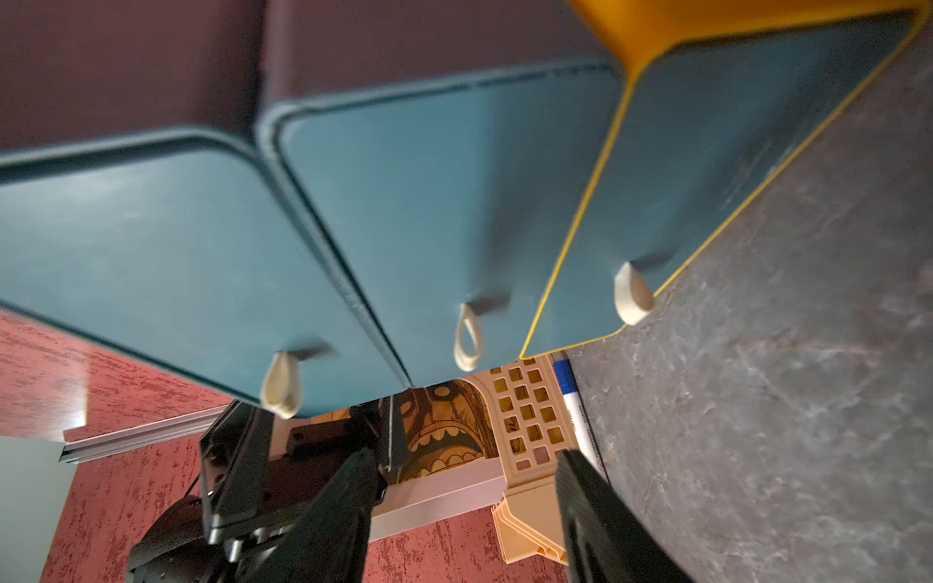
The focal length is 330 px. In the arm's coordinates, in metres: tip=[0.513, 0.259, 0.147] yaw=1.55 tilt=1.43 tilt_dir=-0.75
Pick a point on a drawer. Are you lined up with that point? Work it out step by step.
Drawer: at (730, 102)
Going straight down, the gripper lands at: (861, 371)
Gap right in the image ≈ -0.070 m
Gap up in the image ≈ 0.040 m
Image right, in the arm's axes = (cos(yaw), sin(yaw)) = (cos(1.55), sin(1.55)) = (0.021, 1.000)
Image up, in the arm's axes = (-sin(yaw), cos(yaw)) = (-1.000, 0.021)
Move = gap right × image right + gap up × image up = -0.070 × (0.021, 1.000) + 0.040 × (-1.000, 0.021) = (-0.041, -0.069) m
Target = tip + move = (0.513, 0.259) + (-0.041, -0.069) = (0.472, 0.190) m
Length of the move = √((-0.041)² + (-0.069)²) = 0.080 m
Lined up (within 0.02 m)? 0.080 ≥ 0.02, so no
